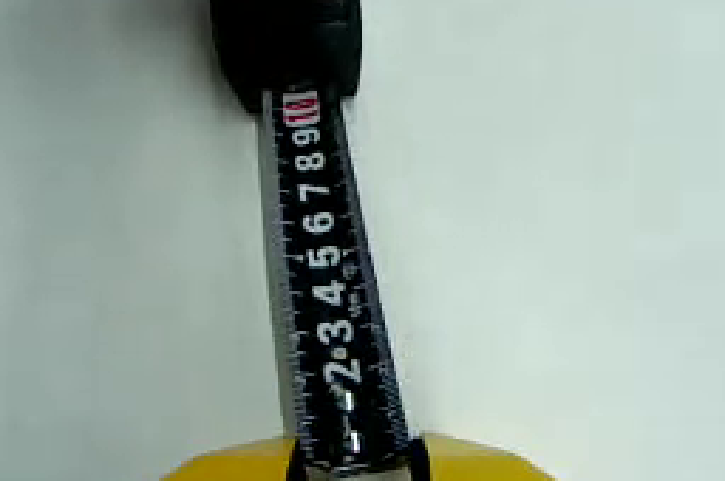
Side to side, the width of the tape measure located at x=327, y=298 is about 2 centimetres.
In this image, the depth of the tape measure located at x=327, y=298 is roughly 13 centimetres.
